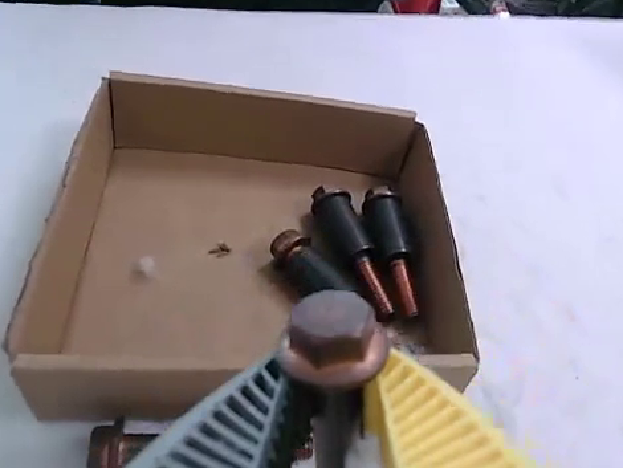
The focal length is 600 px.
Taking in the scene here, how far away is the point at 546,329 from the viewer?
302 mm

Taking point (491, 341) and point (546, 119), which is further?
point (546, 119)

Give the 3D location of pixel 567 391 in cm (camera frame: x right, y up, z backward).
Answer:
(12.3, -7.5, -28.3)

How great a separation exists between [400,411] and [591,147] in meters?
0.35

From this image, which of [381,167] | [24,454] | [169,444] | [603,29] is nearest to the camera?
[169,444]

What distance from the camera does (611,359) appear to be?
0.973 ft

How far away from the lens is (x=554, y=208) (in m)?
0.35

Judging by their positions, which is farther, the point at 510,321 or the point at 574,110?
the point at 574,110

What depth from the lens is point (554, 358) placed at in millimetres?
292

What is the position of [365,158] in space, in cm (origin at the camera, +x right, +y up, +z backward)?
(3.2, 4.5, -35.7)

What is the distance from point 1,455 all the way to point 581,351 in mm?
263

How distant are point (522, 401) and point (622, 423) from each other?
1.92 inches

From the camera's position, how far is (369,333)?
0.12 metres

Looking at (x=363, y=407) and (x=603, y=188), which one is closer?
(x=363, y=407)

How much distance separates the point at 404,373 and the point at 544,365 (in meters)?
0.20

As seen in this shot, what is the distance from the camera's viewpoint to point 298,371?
0.11m

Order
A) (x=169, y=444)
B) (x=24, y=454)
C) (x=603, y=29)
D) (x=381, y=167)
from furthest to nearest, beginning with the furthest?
1. (x=603, y=29)
2. (x=381, y=167)
3. (x=24, y=454)
4. (x=169, y=444)

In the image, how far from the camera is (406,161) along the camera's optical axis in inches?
13.89

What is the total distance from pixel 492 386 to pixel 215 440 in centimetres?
21.5

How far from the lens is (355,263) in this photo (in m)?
0.31

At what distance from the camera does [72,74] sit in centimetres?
37.6

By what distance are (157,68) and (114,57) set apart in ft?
0.09

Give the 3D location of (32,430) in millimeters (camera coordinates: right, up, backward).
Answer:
(-112, -79, -251)
